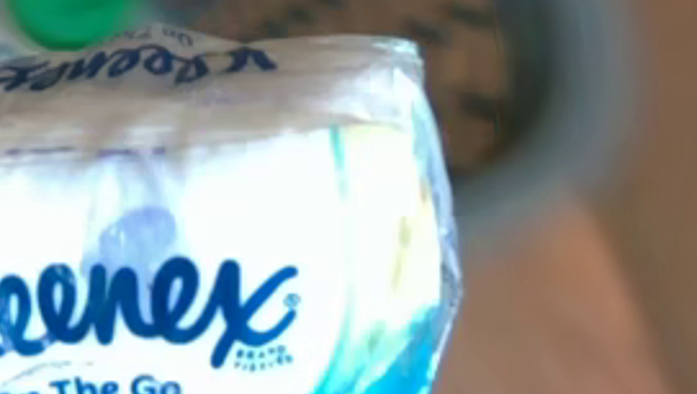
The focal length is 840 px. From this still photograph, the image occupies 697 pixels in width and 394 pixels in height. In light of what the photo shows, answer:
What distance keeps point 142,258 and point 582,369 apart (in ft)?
2.116

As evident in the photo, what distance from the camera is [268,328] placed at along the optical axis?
0.063 meters

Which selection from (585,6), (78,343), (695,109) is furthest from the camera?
(695,109)

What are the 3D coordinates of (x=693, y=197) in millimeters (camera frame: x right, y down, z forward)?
(234, -3, 648)

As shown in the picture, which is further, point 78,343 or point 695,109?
point 695,109

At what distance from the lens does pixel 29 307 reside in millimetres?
60

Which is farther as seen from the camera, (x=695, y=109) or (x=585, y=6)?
(x=695, y=109)

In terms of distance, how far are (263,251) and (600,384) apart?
65.5cm

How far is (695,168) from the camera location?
0.638m

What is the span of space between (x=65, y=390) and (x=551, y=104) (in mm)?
264

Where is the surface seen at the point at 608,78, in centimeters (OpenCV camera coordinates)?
(8.5, -4.1, 30.2)

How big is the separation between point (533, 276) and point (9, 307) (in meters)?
0.619

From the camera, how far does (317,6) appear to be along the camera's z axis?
389 mm

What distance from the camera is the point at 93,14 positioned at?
1.233 ft

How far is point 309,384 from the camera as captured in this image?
0.064 meters

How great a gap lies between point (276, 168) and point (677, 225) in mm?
648

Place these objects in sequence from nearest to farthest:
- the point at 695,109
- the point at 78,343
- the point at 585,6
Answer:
the point at 78,343, the point at 585,6, the point at 695,109

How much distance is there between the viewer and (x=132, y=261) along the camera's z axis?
60mm

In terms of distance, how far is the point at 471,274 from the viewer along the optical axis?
628 millimetres

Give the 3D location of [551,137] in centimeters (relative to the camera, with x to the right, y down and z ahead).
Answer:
(6.6, -2.1, 30.0)

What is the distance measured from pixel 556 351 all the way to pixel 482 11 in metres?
0.391

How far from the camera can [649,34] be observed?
0.626m
